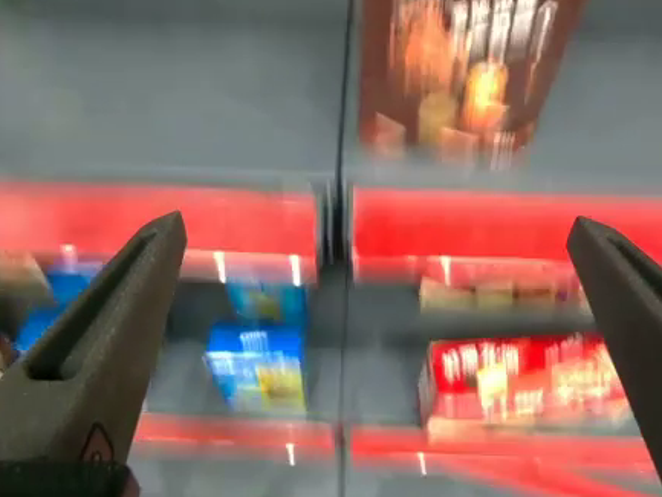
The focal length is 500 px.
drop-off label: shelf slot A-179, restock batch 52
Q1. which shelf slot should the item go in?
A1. it should go in slot A-179.

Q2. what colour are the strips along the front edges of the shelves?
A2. the strips are bright red.

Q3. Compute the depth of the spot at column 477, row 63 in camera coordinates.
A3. 224 mm.

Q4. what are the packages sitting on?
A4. they're sitting on grey shelves, like the ones in a shop.

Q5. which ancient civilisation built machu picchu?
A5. the inca built machu picchu.

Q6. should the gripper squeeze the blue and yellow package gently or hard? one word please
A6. gently

